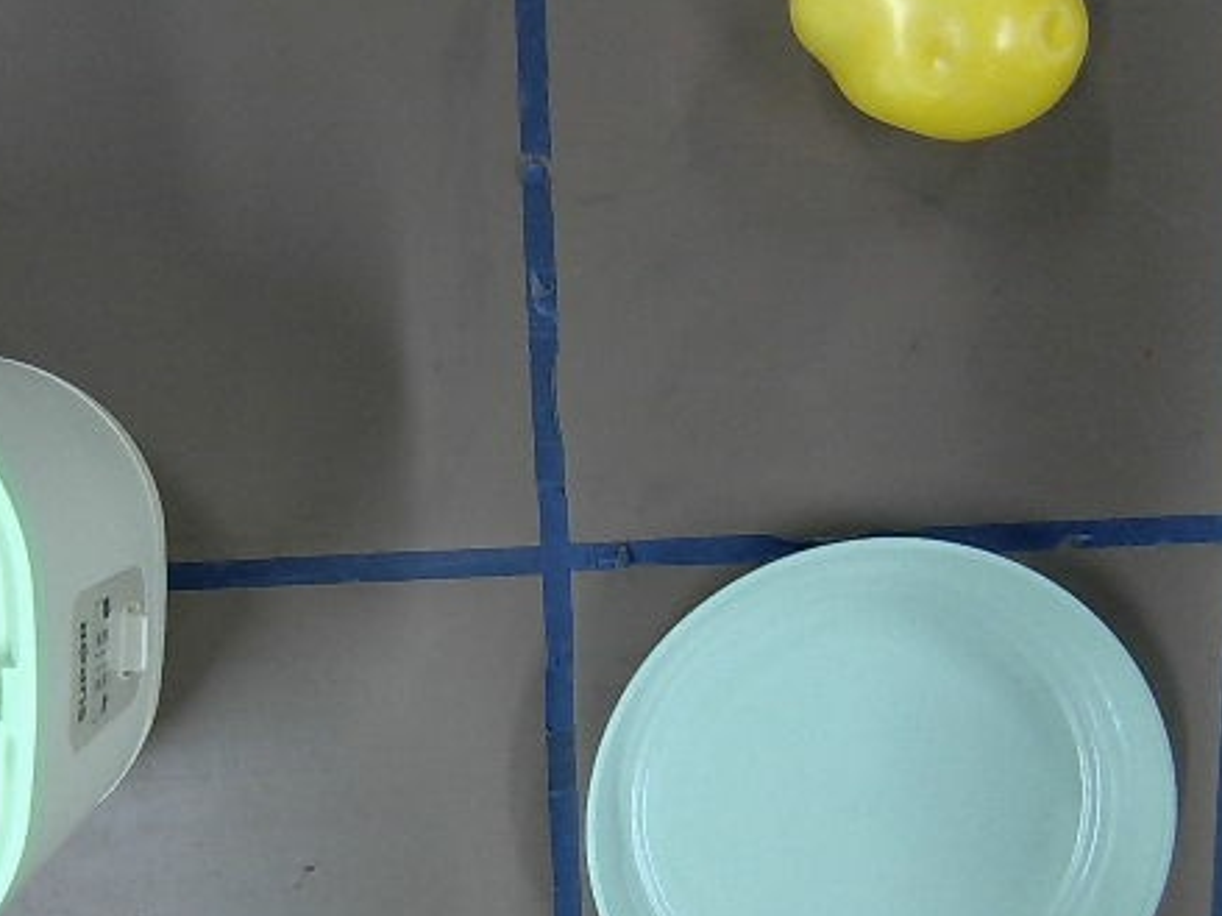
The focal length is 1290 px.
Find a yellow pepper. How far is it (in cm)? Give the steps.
Position in the image: (947, 40)
Opposite edges: (800, 41), (1086, 41)
Span in the image = 1086 - 800 = 286 px
Physical span ≈ 8.4 cm
Depth = focal length · physical span / span in the image = 1290 · 8.4 / 286 = 37.9 cm
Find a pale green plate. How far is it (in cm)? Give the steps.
Position in the image: (878, 822)
Opposite edges: (588, 819), (1173, 819)
Span in the image = 1173 - 588 = 585 px
Physical span ≈ 20.2 cm
Depth = focal length · physical span / span in the image = 1290 · 20.2 / 585 = 44.5 cm
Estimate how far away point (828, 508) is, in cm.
44.6
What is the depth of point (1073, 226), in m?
0.43
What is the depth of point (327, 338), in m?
0.44
